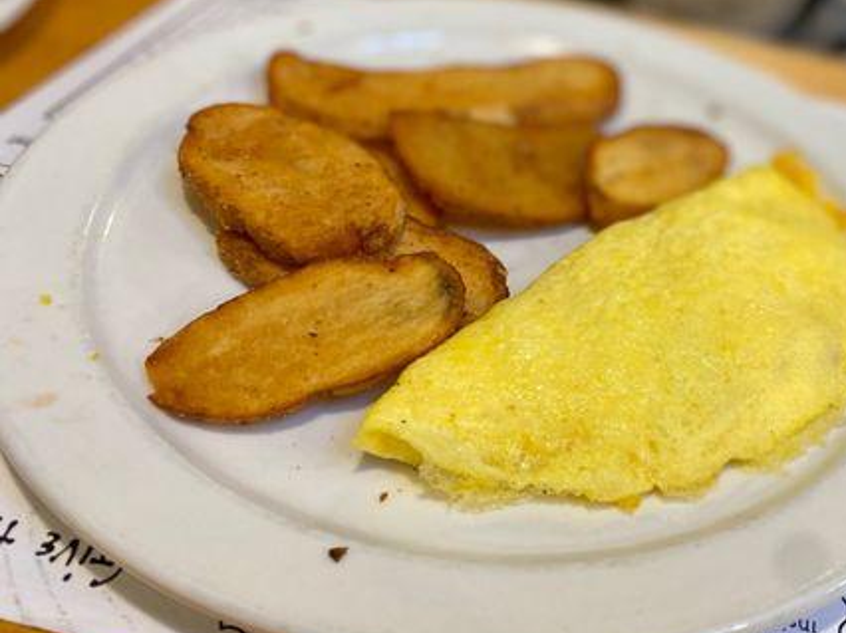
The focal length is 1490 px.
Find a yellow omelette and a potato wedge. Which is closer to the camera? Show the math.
Yellow omelette: pixel (654, 352), depth ≈ 41.3 cm
Potato wedge: pixel (443, 92), depth ≈ 49.8 cm
Compare the depths: 41.3 < 49.8
Closer: yellow omelette
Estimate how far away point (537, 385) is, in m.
0.40
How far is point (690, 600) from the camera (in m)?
0.36
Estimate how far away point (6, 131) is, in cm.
47.1
